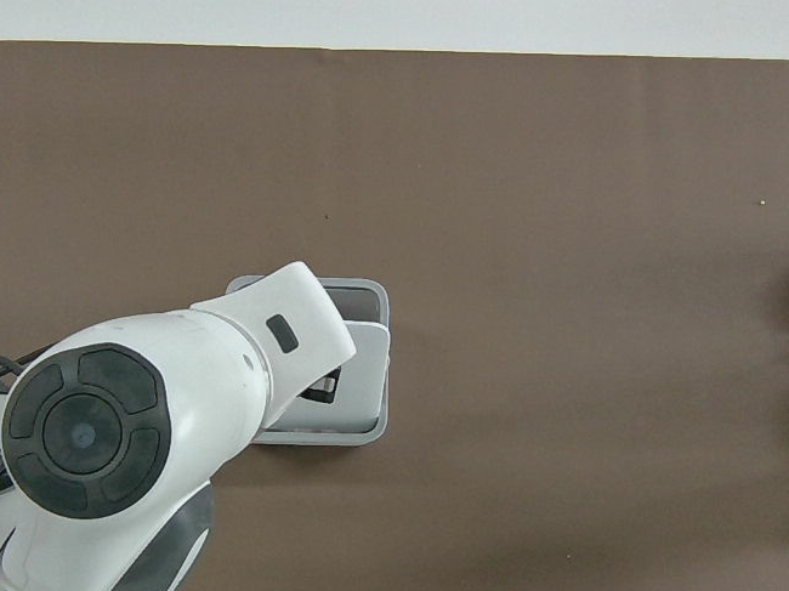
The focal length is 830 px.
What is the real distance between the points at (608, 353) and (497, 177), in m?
0.227
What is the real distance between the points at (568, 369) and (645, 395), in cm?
8.6
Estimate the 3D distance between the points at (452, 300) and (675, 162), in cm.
29.6
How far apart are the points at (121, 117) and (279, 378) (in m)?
0.574
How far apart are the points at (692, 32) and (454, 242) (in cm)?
37.2
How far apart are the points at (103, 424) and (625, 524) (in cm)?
67.6
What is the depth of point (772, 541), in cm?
85.7
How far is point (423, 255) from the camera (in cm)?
89.8
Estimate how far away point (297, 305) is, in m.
0.467
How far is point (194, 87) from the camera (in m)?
0.926
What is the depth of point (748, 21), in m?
0.941
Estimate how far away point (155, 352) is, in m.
0.349
